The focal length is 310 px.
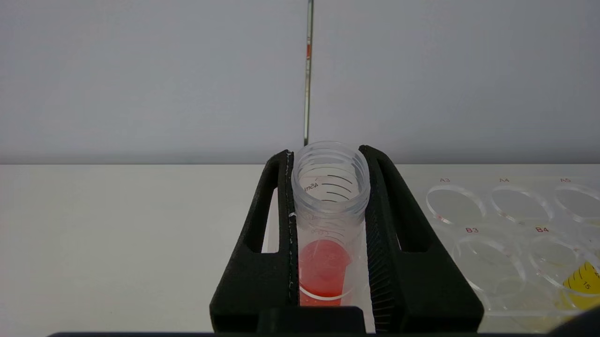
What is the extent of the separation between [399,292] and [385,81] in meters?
0.216

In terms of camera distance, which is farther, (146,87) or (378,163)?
(146,87)

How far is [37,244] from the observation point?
21.8 centimetres

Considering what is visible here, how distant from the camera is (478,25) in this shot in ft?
0.754

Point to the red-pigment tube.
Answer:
(328, 220)

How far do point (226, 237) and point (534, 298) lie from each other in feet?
0.672

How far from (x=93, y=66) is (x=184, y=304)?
0.196m

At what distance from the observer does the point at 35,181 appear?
26.7 cm

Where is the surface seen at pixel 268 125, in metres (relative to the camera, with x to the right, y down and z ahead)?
(-0.031, -0.043, 0.278)

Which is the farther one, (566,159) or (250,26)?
(566,159)

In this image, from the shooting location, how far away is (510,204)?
25.4 cm

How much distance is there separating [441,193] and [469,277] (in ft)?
0.270

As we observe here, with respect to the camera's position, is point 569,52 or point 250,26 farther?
point 569,52

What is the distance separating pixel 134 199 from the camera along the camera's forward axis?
25.4 centimetres

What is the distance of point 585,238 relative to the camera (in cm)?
22.8

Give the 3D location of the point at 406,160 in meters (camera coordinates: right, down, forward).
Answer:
(0.104, -0.012, 0.306)

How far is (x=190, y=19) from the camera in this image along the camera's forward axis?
219mm

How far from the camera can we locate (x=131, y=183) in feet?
0.878
